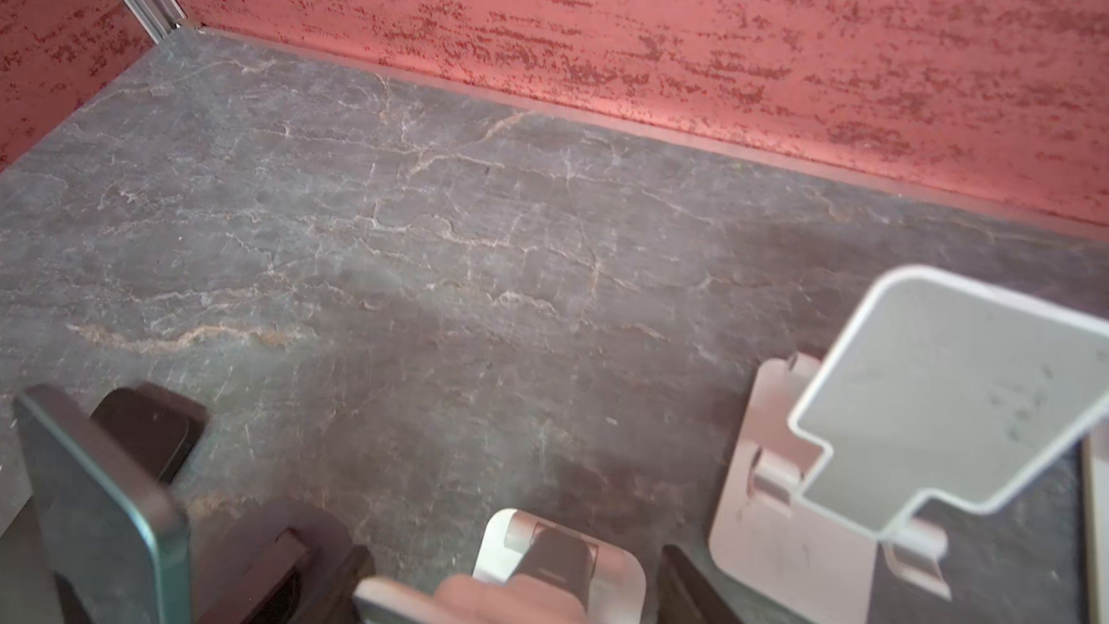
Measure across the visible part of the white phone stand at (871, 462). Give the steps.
Real size ≈ 14.5 cm
Edges: (759, 592), (1018, 294)
Apparent size = √((1018 − 759)² + (592 − 294)²) = 395 px
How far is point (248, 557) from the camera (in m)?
0.230
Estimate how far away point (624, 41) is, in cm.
32.4
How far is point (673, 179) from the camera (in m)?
0.317
